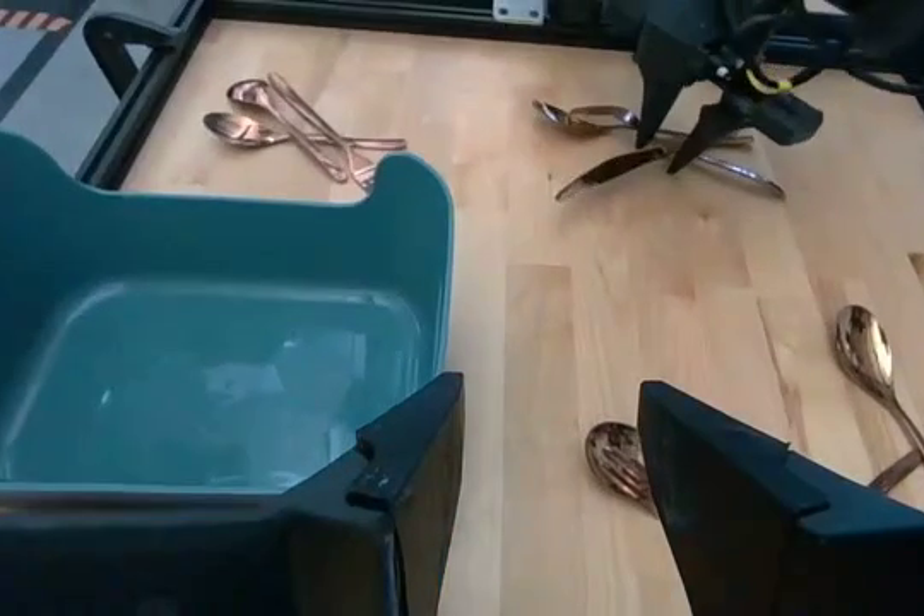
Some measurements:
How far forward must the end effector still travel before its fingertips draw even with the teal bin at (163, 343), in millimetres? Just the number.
231
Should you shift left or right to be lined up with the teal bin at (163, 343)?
left
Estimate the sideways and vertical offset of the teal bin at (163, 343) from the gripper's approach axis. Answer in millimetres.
left: 237 / down: 84
